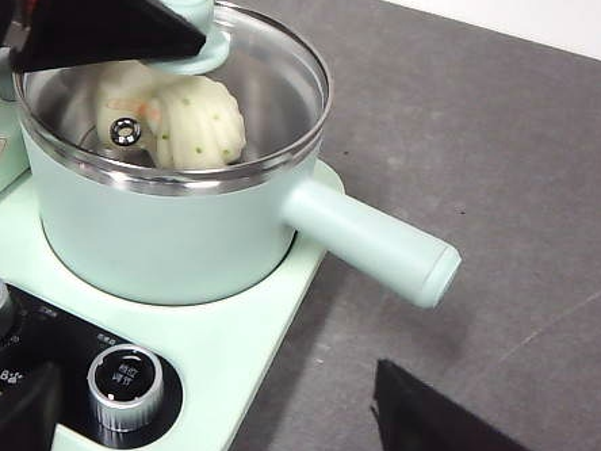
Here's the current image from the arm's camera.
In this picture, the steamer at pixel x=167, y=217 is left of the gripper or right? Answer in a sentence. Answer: Aligning the TCP with the steamer at pixel x=167, y=217 requires a shift to the left.
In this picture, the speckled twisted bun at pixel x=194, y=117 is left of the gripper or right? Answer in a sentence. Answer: Aligning the TCP with the speckled twisted bun at pixel x=194, y=117 requires a shift to the left.
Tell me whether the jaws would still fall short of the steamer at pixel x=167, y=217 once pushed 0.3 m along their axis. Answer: nope
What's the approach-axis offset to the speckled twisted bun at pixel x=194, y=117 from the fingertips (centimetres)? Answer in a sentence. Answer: Counting only the direction the gripper points, the speckled twisted bun at pixel x=194, y=117 is ahead of the jaw tips by 20.6 cm.
